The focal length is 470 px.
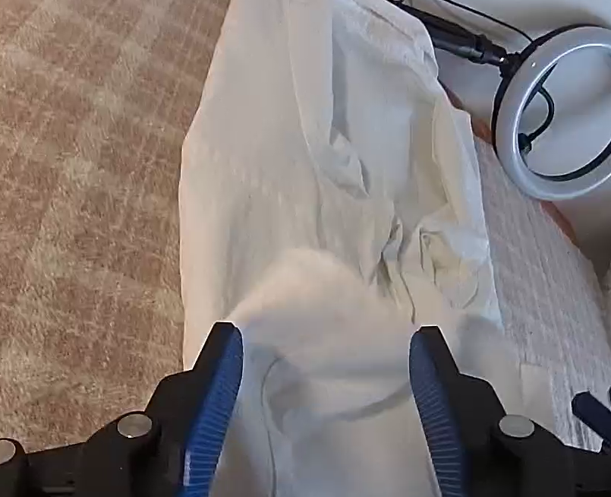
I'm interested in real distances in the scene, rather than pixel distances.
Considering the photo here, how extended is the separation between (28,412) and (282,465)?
0.282 ft

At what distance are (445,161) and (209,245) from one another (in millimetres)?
249

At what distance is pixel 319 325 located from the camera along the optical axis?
7.23 inches

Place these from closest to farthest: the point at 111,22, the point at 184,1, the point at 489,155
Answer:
the point at 111,22 → the point at 184,1 → the point at 489,155

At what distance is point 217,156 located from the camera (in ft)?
0.65

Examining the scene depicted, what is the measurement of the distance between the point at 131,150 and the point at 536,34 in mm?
495

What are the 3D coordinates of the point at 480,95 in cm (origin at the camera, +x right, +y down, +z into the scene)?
(21.3, -18.6, 53.3)

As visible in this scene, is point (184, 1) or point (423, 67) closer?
point (184, 1)

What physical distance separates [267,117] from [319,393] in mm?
135

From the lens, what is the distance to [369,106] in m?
0.32

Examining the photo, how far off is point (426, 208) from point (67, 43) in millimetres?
237

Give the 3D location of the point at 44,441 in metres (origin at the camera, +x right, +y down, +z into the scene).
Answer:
(-0.079, 0.058, 0.119)

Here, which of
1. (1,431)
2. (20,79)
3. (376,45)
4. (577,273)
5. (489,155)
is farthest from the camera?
(577,273)

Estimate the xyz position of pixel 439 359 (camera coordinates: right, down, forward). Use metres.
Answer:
(0.031, 0.026, 0.105)

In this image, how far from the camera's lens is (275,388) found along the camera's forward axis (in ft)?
0.55

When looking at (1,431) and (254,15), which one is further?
(254,15)

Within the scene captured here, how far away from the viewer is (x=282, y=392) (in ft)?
0.55

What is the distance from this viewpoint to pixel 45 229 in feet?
0.48

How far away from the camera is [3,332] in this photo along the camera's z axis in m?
0.12

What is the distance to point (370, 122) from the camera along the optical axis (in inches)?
12.10

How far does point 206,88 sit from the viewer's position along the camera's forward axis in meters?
0.22

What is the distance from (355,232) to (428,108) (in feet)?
0.66

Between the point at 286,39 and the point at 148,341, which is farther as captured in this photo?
the point at 286,39
